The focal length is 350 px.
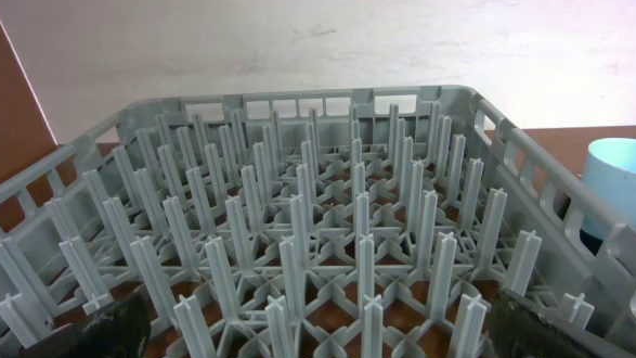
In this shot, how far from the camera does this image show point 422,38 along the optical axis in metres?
0.543

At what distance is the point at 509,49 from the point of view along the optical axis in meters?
0.541

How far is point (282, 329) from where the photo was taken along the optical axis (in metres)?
0.204

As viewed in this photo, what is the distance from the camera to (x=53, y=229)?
338 millimetres

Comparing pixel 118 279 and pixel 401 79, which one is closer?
pixel 118 279

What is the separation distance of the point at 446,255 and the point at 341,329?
0.093 m

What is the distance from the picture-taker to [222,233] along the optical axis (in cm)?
36.6

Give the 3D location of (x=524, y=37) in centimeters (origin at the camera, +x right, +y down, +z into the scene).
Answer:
(31.5, -21.5, 53.1)

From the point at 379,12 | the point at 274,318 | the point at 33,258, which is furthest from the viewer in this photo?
the point at 379,12

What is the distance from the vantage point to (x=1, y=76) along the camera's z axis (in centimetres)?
56.4

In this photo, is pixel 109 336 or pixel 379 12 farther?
pixel 379 12

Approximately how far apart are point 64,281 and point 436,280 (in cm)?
31.8

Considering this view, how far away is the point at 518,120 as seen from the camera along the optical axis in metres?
0.597

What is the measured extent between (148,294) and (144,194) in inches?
4.77

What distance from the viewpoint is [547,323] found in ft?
0.235

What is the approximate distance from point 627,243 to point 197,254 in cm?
33.3

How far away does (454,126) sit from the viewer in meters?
0.494

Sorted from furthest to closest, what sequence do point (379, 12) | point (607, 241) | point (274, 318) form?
point (379, 12) > point (607, 241) > point (274, 318)

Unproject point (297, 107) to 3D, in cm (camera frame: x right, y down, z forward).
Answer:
(-3.0, -10.5, 52.4)

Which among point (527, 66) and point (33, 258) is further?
point (527, 66)

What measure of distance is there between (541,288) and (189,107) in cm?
50.7

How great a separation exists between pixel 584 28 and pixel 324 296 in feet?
1.822

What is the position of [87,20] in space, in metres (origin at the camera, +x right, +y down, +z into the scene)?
(-0.367, -0.252, 0.562)
